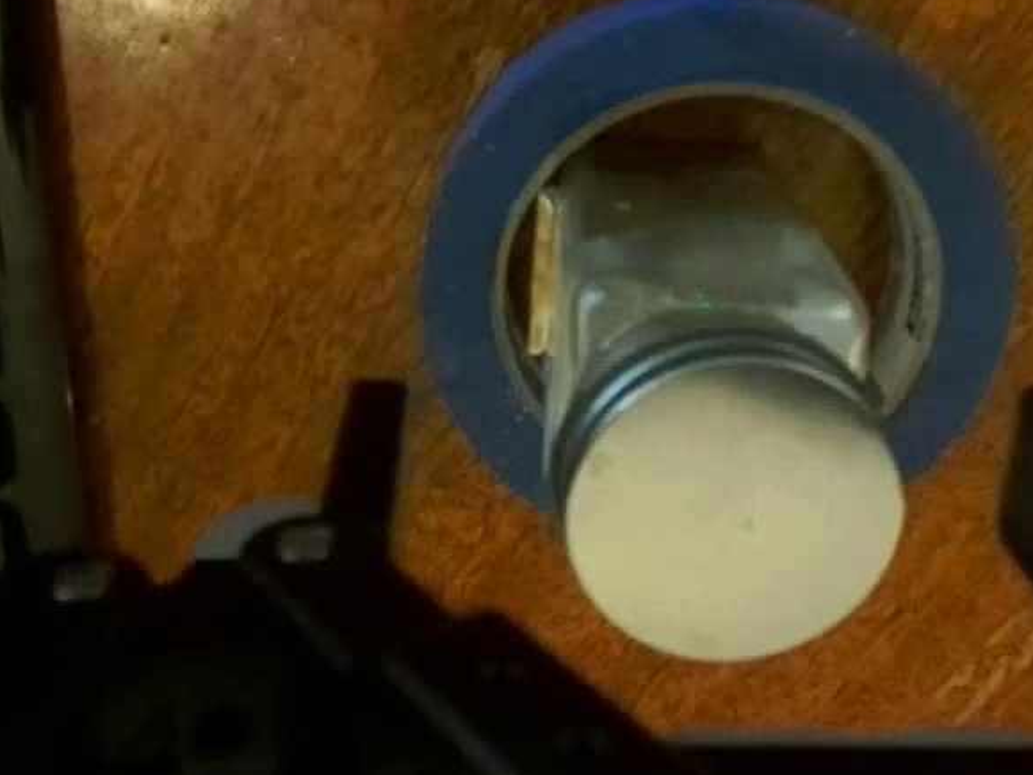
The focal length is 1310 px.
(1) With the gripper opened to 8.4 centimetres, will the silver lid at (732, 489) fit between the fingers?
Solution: Yes.
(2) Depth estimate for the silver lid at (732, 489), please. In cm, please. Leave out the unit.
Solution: 16.2
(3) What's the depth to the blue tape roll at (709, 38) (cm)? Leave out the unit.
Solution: 22.4
